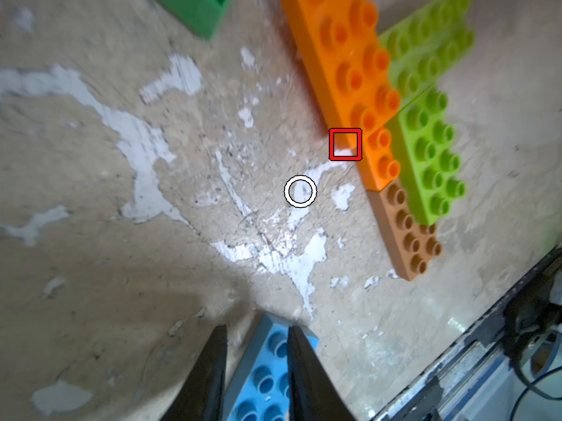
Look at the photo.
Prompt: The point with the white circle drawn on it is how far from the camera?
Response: 4.6in.

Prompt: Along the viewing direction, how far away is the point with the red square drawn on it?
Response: 4.2in.

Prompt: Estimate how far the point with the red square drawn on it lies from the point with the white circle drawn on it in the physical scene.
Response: 1.1in.

